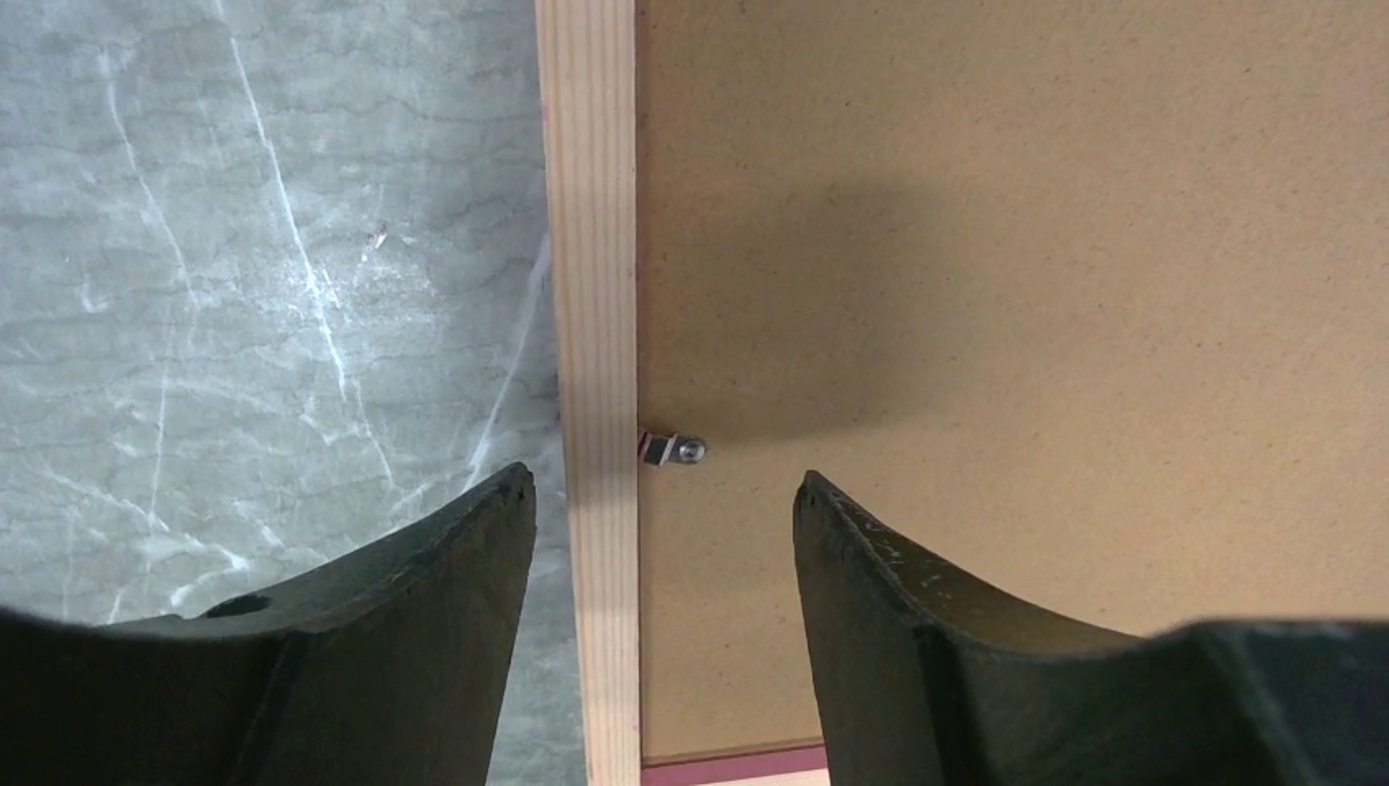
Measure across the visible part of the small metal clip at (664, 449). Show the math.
Physical size ≈ 1.6 cm
Edge pixels: (639, 447), (704, 453)
Apparent size = √((704 − 639)² + (453 − 447)²) = 65 px
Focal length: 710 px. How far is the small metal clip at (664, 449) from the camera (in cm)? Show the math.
Depth = focal length × physical size / apparent size = 710 × 1.6 / 65 = 17.5 cm
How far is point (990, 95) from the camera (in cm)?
13.9
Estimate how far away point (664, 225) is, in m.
0.142
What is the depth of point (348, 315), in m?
0.146
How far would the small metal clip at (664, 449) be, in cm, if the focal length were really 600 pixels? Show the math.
Depth = focal length × physical size / apparent size = 600 × 1.6 / 65 = 14.8 cm
